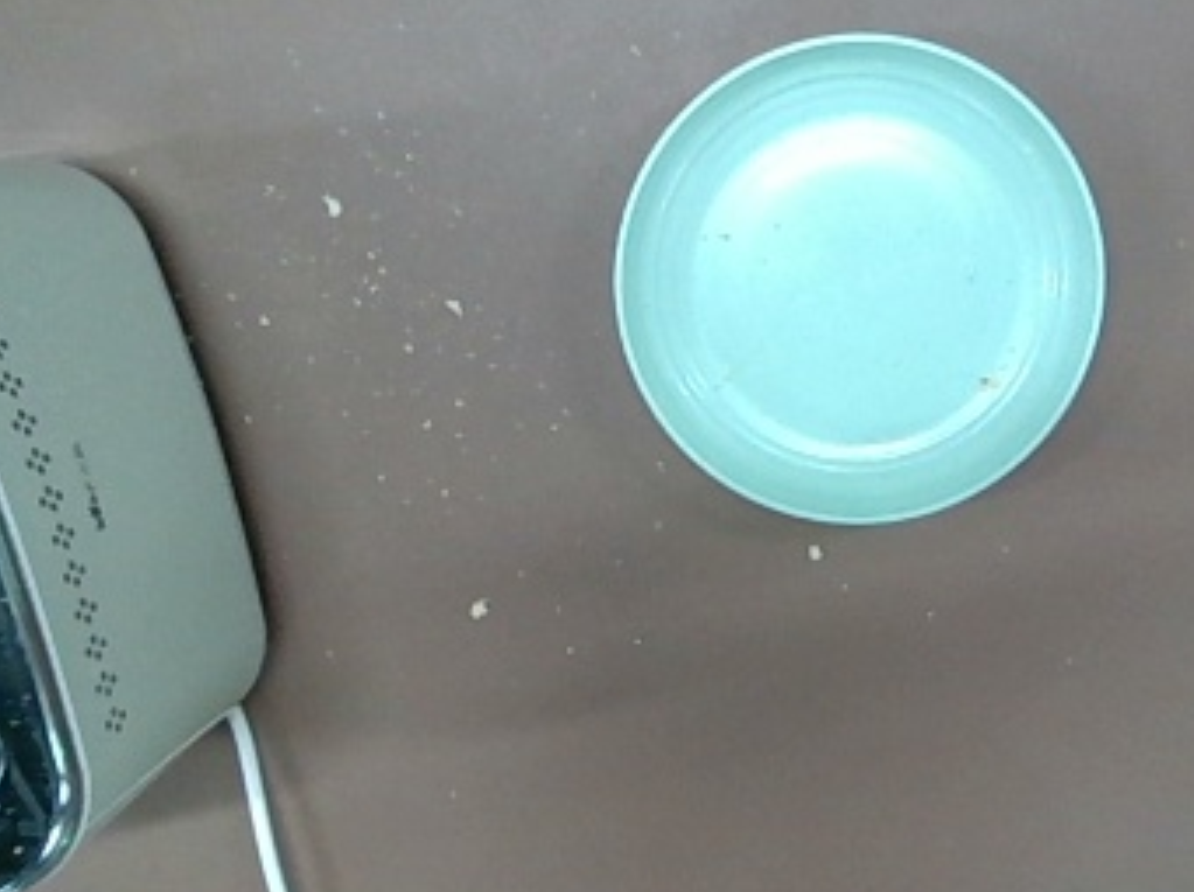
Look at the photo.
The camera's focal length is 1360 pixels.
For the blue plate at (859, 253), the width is 7.8 inches.
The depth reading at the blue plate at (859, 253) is 22.2 inches.
